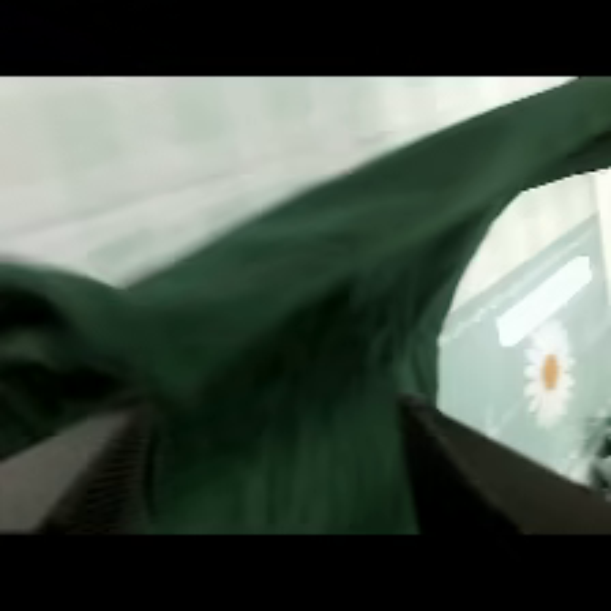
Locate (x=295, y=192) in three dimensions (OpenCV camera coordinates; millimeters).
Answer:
(8, -83, 441)

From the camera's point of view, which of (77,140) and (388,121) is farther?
(388,121)

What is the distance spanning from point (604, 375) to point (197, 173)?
2.001ft

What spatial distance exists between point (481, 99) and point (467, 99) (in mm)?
24

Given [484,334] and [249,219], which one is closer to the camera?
[249,219]

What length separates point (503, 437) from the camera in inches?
24.58

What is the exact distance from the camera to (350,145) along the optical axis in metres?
0.477

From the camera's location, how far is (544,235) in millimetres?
685

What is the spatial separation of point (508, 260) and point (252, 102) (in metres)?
0.334

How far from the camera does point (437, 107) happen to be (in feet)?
1.806

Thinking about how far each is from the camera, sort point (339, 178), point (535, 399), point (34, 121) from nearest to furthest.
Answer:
point (34, 121) → point (339, 178) → point (535, 399)

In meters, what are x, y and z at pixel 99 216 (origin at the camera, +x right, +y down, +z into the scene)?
(-0.097, -0.052, 0.343)

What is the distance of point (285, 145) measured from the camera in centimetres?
43.4

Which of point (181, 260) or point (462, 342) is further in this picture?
point (462, 342)

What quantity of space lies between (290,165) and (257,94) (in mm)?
50

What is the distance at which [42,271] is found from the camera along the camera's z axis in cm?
31.9

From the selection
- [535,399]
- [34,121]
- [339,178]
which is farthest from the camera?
[535,399]

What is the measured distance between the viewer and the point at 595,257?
77.6 centimetres

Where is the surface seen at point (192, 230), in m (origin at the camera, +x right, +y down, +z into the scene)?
(-0.054, -0.050, 0.383)

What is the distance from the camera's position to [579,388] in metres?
0.739

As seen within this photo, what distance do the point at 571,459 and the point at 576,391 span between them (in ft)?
0.249

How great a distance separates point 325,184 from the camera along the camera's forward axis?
18.02 inches

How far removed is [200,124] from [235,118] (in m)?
0.028
